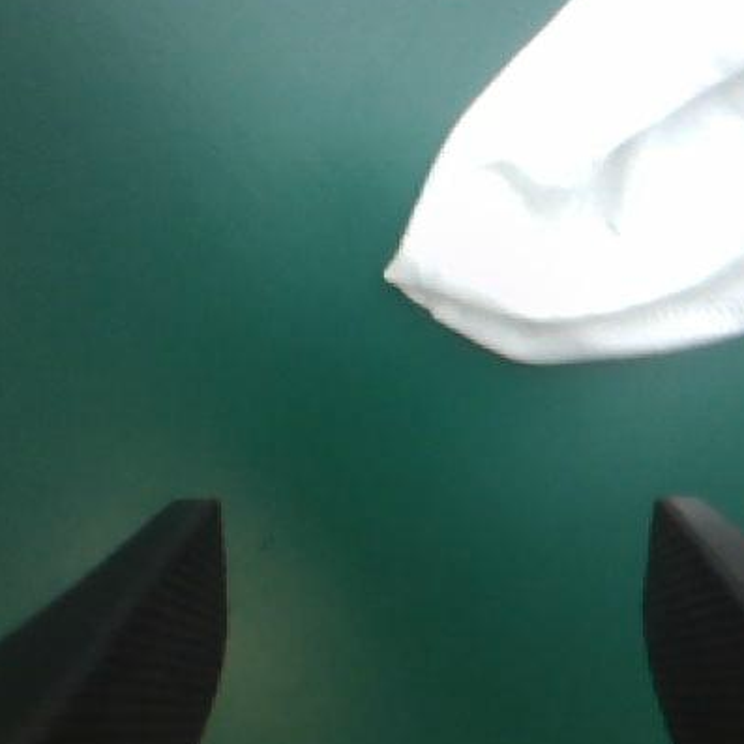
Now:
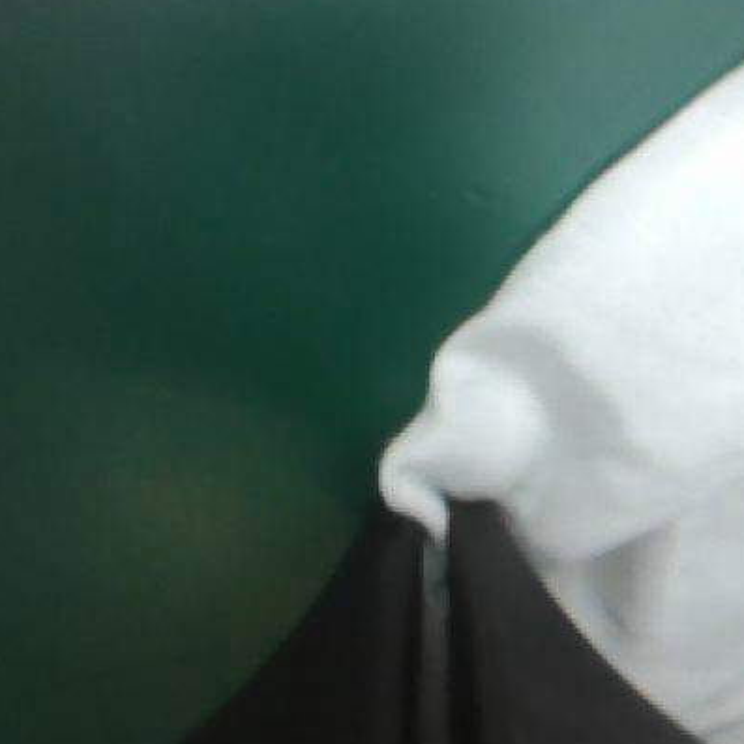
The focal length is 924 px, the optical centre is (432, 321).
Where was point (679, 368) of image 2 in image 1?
[676, 50]
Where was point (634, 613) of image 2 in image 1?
[642, 208]
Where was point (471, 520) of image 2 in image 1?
on the gripper
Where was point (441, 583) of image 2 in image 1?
on the gripper
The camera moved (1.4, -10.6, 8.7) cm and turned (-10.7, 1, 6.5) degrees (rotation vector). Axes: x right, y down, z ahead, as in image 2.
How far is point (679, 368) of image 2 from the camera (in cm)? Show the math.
In image 1: (676, 50)
Lens distortion: small
Without the rotation = (676, 50) rotated by (10.7, -1, -6.5) degrees = (633, -177)
Disparity in y = -177 - 368 = -545 px
Pixels from centre = -177 - 321 = -498 px
Depth = (focal length * move down - pixels from centre * move ahead) / disparity = (924 * (-10.6) - (-498) * 8.7) / (-545) = (-9794.4 - (-4332.6)) / (-545) = -5461.8 / (-545) = 10.0 cm
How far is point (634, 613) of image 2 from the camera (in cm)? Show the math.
In image 1: (642, 208)
Lens distortion: small
Without the rotation = (642, 208) rotated by (10.7, -1, -6.5) degrees = (609, 4)
Disparity in y = 4 - 613 = -609 px
Pixels from centre = 4 - 321 = -317 px
Depth = (focal length * move down - pixels from centre * move ahead) / disparity = (924 * (-10.6) - (-317) * 8.7) / (-609) = (-9794.4 - (-2757.9)) / (-609) = -7036.5 / (-609) = 11.6 cm
